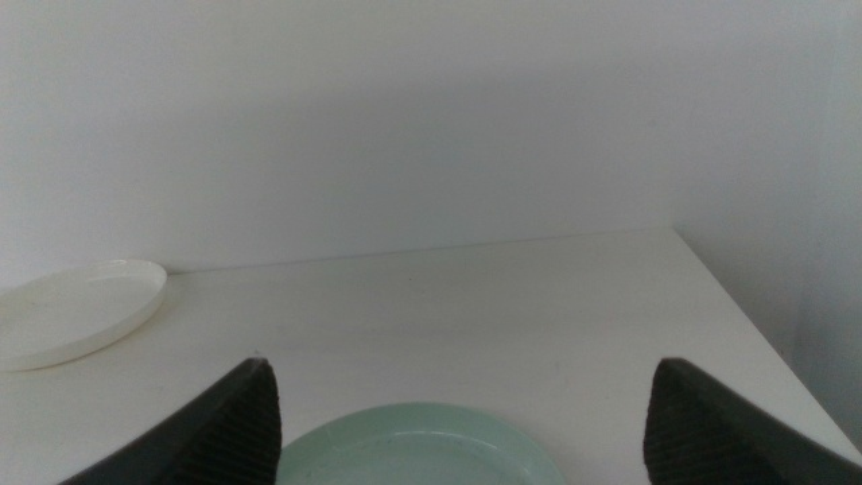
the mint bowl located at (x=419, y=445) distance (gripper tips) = 279 mm
